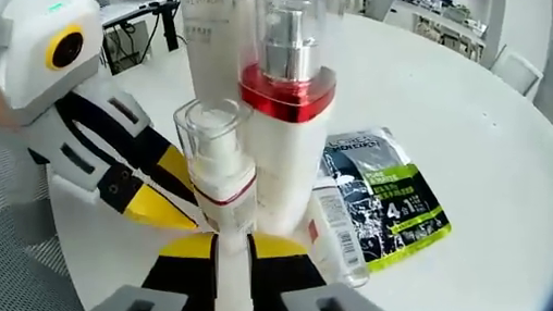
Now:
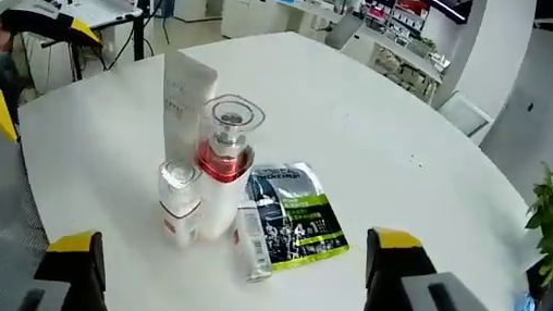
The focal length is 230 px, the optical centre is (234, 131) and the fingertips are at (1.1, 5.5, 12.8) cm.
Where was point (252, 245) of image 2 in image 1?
[338, 240]
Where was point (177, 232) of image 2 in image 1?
[223, 230]
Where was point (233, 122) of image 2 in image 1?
[293, 4]
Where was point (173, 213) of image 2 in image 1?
[213, 197]
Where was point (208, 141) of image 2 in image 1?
[256, 58]
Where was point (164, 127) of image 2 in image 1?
[191, 69]
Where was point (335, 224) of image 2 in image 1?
[432, 199]
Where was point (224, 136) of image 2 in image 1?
[280, 32]
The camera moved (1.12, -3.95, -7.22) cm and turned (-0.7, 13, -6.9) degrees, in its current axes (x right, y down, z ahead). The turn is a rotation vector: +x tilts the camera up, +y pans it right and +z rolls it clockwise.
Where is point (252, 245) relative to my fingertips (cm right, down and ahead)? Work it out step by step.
Match in image 1: (338, 240)
Lens distortion: too large to triangulate
Estimated depth: about 21.3 cm
Right of the camera: about 1.8 cm
Down from the camera: about 11.7 cm
Offset = (right, down, depth) - fingertips = (1.8, 11.7, 21.3) - (1.1, 5.5, 12.8) = (0.7, 6.2, 8.5) cm
Would the fingertips close on that exact spot? no
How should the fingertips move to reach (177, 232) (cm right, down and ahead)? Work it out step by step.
Match in image 1: (223, 230)
Lens distortion: too large to triangulate
Estimated depth: about 19.0 cm
Right of the camera: about -5.2 cm
Down from the camera: about 9.2 cm
Offset = (right, down, depth) - fingertips = (-5.2, 9.2, 19.0) - (1.1, 5.5, 12.8) = (-6.3, 3.7, 6.2) cm
Would the fingertips close on that exact spot? no
